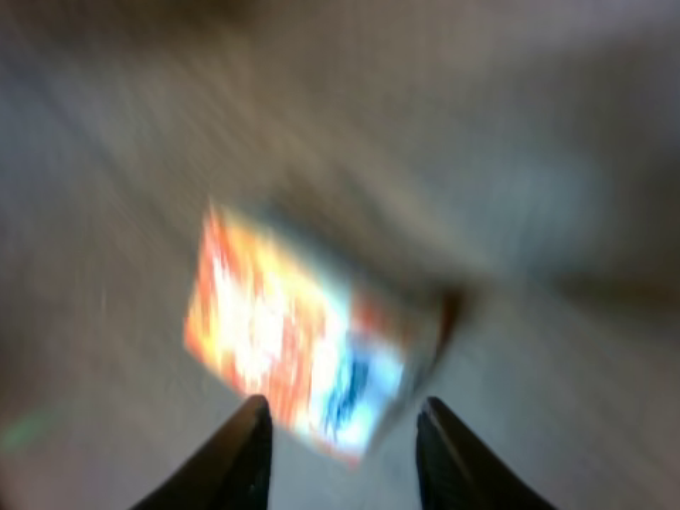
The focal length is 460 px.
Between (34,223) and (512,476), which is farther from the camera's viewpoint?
(34,223)

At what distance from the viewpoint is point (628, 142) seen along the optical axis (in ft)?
0.355

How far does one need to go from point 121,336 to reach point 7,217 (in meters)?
0.106

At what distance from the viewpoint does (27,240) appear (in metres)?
0.250

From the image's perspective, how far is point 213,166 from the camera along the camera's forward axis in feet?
0.570

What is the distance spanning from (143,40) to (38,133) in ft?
0.292

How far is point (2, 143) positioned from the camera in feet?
0.804

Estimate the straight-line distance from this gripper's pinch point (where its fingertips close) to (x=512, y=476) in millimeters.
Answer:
40

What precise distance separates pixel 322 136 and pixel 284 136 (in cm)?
1.5

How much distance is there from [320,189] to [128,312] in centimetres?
12.3

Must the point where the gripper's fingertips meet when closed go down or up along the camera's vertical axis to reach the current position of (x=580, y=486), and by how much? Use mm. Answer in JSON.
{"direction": "down", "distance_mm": 31}

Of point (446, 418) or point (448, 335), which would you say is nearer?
point (446, 418)

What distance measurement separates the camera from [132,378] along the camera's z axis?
0.224 meters

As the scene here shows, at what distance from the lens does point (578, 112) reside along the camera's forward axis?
0.367 ft

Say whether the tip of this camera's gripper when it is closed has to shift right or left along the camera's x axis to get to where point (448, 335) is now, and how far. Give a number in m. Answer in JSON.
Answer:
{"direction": "right", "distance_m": 0.033}

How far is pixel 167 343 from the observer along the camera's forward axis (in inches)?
8.09

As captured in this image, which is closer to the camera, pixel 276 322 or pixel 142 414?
pixel 276 322

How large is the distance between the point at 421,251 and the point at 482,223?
0.020 metres

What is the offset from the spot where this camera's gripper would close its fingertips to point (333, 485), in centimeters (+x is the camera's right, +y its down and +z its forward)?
(-0.3, 5.2, 7.8)

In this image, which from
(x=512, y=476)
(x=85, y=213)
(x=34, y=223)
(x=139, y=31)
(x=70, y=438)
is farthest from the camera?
(x=70, y=438)

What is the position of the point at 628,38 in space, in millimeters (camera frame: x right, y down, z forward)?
(67, -50, 105)

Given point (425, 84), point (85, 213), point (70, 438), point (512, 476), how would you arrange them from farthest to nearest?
point (70, 438) > point (85, 213) > point (425, 84) > point (512, 476)

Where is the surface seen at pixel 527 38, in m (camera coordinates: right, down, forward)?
(0.047, -0.054, 0.115)

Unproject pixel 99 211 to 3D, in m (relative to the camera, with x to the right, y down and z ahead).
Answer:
(-0.112, -0.020, 0.213)

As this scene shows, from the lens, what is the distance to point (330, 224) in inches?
6.01

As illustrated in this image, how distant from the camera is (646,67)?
0.104m

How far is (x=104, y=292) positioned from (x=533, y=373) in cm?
19.4
